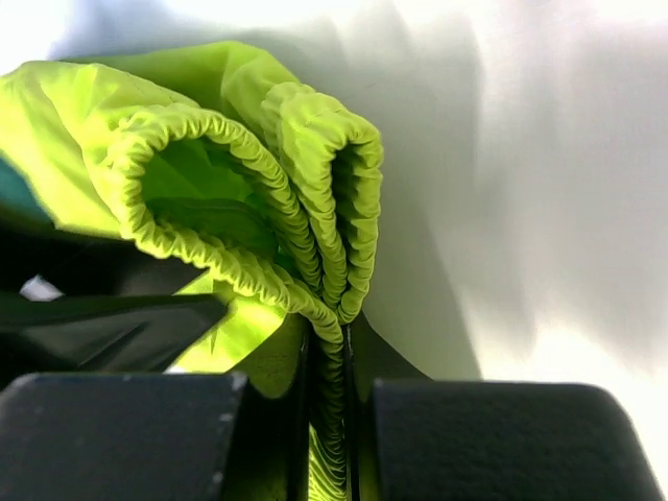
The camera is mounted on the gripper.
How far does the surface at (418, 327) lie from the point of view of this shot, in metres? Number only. 0.168
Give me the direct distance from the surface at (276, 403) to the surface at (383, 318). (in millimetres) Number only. 137
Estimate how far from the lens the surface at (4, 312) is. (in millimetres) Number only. 148
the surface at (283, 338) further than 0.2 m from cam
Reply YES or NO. NO.
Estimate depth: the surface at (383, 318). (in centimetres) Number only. 17.8
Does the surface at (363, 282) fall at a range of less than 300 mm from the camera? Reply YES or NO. YES.
